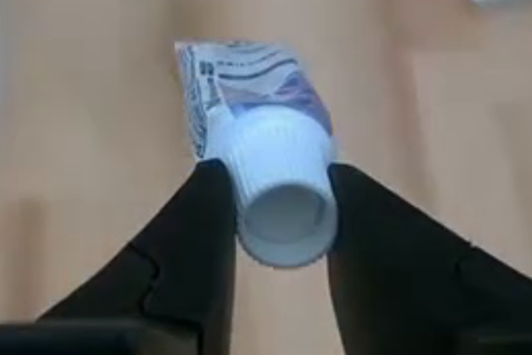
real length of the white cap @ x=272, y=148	1 in
